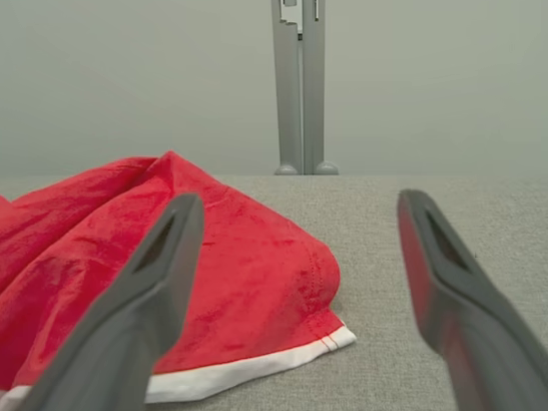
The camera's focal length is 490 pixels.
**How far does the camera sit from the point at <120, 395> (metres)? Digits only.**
0.071

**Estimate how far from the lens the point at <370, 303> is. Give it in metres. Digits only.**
0.315

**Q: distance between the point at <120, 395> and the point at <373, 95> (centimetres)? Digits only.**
72.6

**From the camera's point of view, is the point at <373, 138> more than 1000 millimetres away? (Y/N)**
N

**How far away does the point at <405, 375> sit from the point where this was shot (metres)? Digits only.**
0.267

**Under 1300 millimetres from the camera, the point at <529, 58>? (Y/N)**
Y

